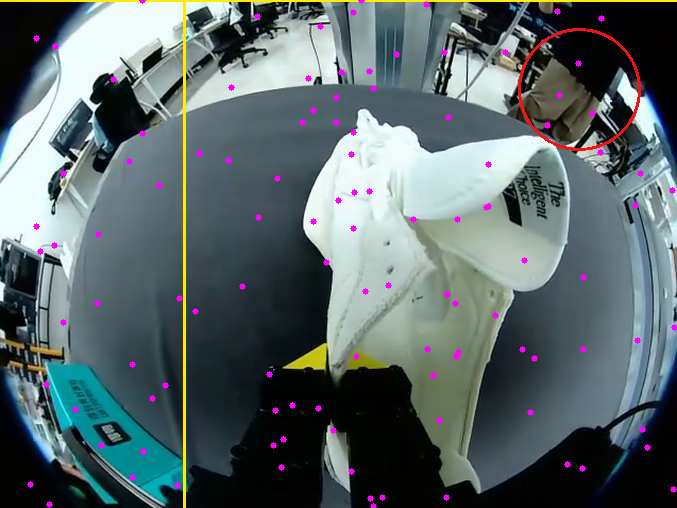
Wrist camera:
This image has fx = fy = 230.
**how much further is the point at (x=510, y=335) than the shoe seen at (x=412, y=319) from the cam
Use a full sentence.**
The range offset of the point at (x=510, y=335) beyond the shoe seen at (x=412, y=319) is 2.8 cm.

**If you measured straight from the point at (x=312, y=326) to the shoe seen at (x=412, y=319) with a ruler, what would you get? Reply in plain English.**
Straight-line distance, the point at (x=312, y=326) to the shoe seen at (x=412, y=319): 9.8 cm.

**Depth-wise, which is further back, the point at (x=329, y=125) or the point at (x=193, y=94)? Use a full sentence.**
In this photo, of the point at (x=329, y=125) and the point at (x=193, y=94), the more distant one is the point at (x=193, y=94).

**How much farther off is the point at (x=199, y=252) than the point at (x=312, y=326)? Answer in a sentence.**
The distance from the camera to the point at (x=199, y=252) minus the distance to the point at (x=312, y=326) comes out to 3.9 cm.

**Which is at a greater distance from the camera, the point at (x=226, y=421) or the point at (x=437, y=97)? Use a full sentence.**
As for the point at (x=226, y=421) and the point at (x=437, y=97), the farther away is the point at (x=437, y=97).

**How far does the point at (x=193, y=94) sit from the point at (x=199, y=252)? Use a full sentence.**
Measured point to point, the point at (x=199, y=252) and the point at (x=193, y=94) are 311.0 cm apart.

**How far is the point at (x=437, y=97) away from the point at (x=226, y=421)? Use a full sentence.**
The actual distance between the point at (x=437, y=97) and the point at (x=226, y=421) is close to 57.2 cm.

